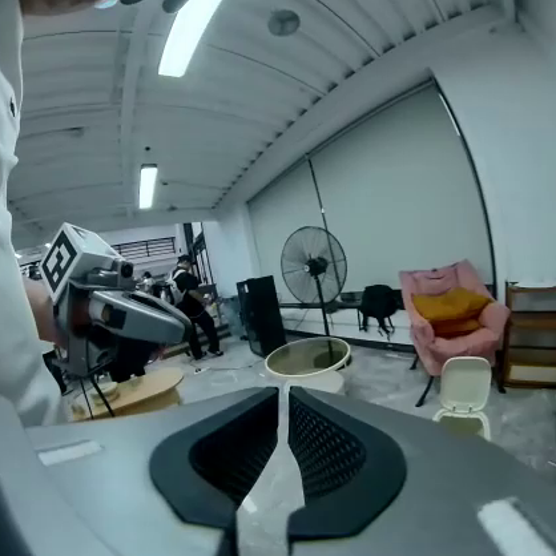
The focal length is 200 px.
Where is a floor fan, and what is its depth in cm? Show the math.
Pixel: (314, 266)
Opposite edges: (281, 269), (342, 287)
Span in the image = sqrt((342 - 281)^2 + (287 - 269)^2) = 64 px
True span ≈ 63.5 cm
Depth = focal length * true span / span in the image = 200 * 63.5 / 64 = 198.4 cm
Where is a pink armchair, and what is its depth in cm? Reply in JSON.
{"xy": [428, 282], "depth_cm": 143.3}
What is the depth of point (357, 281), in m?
2.332
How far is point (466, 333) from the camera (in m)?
1.048
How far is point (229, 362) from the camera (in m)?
2.632
